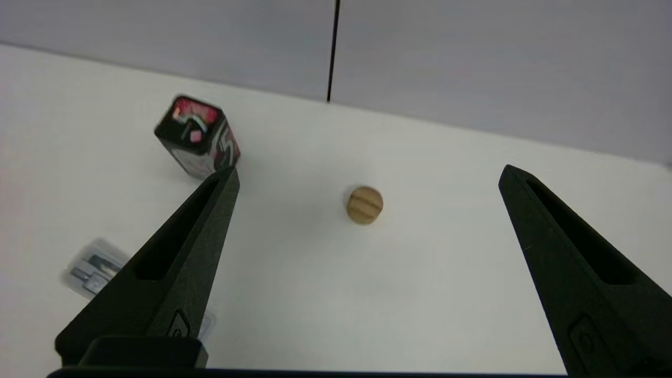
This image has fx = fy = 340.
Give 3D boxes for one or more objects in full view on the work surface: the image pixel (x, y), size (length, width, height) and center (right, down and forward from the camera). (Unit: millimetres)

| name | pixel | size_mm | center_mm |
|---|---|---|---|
| black box | [198, 134] | [46, 45, 81] | [-115, -33, 301] |
| round wooden block | [365, 204] | [32, 30, 23] | [26, 18, 324] |

